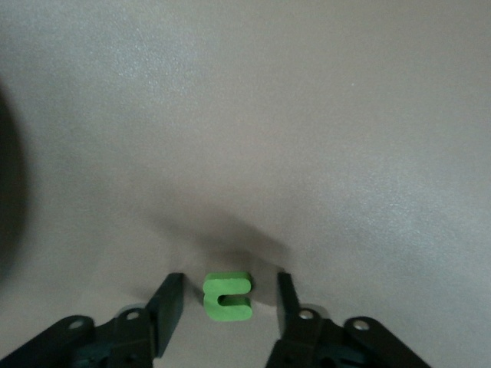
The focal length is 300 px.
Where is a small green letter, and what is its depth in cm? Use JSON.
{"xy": [224, 307], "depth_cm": 14.9}
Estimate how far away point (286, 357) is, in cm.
8.5
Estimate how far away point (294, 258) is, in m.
0.154
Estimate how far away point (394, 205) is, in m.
0.152
